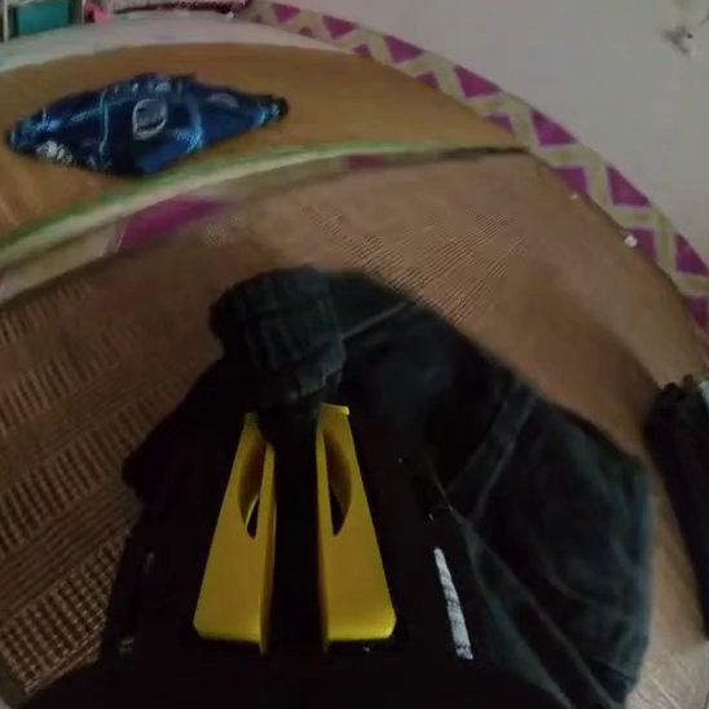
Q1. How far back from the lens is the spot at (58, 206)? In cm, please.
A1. 35 centimeters

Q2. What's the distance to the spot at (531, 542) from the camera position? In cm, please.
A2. 30 centimeters

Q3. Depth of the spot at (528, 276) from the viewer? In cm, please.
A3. 68 centimeters

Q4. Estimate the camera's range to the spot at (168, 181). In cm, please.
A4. 45 centimeters

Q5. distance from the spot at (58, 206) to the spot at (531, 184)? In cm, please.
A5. 139 centimeters

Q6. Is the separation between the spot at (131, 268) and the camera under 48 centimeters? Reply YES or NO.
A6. YES

